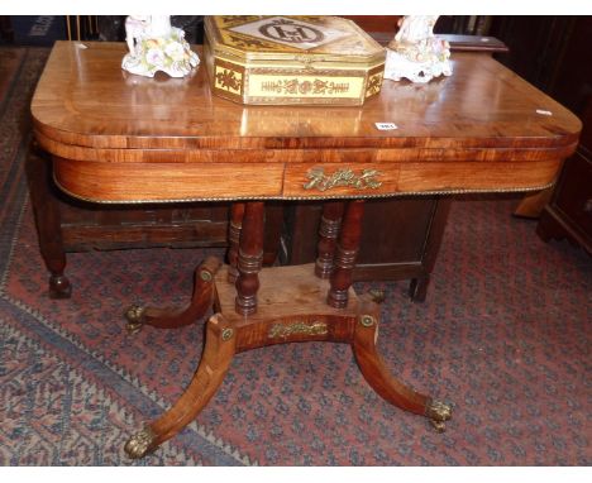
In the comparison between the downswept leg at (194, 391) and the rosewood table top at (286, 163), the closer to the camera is the rosewood table top.
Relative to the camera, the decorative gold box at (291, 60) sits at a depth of 1.54 m.
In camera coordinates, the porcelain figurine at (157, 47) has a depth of 1.63 m.
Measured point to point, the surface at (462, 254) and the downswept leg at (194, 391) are 1.12 m apart.
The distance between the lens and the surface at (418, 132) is 1.54 m.
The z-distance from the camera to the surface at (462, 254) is 2.76 m.
